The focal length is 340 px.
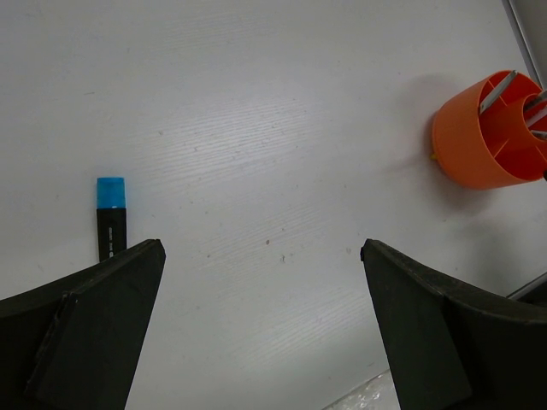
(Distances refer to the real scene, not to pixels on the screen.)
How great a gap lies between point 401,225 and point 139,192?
0.335 metres

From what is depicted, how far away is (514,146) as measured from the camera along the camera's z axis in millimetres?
414

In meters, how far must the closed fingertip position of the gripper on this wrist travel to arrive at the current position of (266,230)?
0.246

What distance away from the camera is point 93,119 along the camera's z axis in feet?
1.150

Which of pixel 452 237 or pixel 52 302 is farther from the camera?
pixel 452 237

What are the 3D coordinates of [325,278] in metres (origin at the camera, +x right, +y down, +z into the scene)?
(0.060, 0.085, 0.411)

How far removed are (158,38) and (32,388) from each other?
401 millimetres

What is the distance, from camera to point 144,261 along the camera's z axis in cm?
12.9

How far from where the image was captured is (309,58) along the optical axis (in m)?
0.447

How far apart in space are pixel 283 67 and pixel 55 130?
0.896 feet

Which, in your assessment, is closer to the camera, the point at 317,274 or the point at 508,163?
the point at 317,274

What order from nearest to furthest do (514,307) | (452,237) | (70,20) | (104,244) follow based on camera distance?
(514,307) < (104,244) < (70,20) < (452,237)

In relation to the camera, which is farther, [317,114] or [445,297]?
[317,114]

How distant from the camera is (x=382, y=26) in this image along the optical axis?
1.625 feet

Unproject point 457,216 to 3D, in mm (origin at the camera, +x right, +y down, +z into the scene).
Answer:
(269, 10, 492)

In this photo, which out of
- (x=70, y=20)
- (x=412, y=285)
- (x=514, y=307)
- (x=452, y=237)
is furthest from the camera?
(x=452, y=237)

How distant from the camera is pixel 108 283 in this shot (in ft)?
0.334

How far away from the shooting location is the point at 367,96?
0.469 m

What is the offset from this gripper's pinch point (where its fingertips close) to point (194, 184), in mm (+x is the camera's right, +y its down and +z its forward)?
(-86, -44, 226)

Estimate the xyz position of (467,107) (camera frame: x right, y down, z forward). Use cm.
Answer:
(24.2, -12.9, 41.7)

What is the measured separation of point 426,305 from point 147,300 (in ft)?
0.334

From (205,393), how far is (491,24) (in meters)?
0.721

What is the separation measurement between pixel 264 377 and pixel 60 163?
12.35 inches

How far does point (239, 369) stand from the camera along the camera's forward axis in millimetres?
364

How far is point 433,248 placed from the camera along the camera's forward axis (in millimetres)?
470

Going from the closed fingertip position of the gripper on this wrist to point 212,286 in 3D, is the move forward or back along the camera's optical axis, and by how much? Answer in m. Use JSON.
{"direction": "forward", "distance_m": 0.217}

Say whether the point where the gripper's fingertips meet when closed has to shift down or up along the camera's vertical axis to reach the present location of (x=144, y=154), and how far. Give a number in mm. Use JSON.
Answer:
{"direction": "up", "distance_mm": 77}
